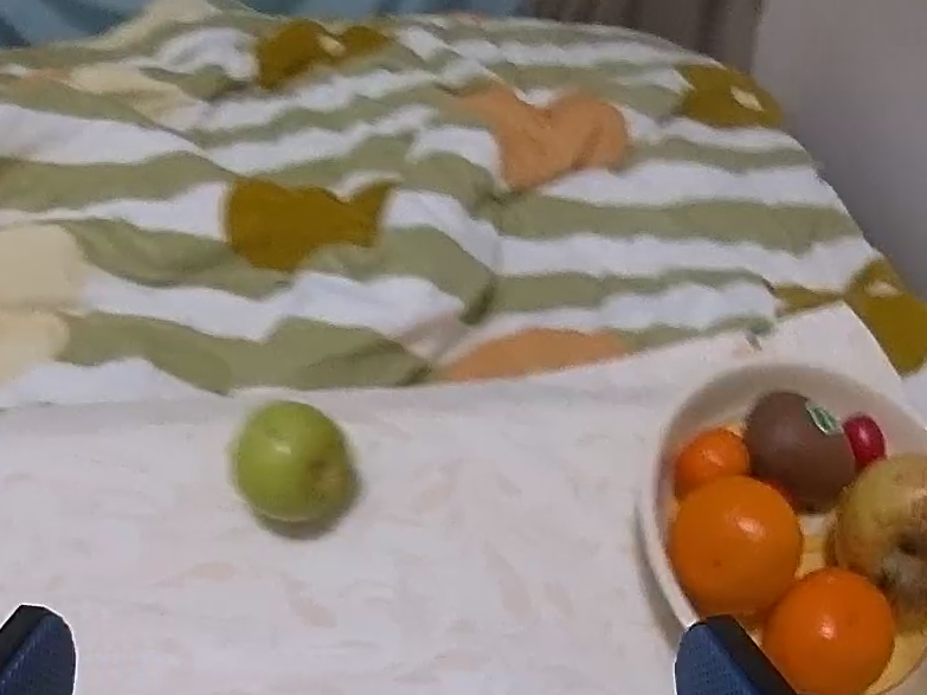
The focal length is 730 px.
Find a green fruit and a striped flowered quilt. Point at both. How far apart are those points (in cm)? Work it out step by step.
Green fruit: at (295, 471), depth ≈ 30.2 cm
Striped flowered quilt: at (221, 199), depth ≈ 71.9 cm
Difference across the image ≈ 27.3 cm
Depth difference = 71.9 - 30.2 = 41.7 cm
Straight-line distance = √(difference across the image² + depth difference²) = √(27.3² + 41.7²) = 49.8 cm
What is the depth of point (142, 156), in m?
0.81
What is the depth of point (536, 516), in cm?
32.9
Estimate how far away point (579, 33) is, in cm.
110.4
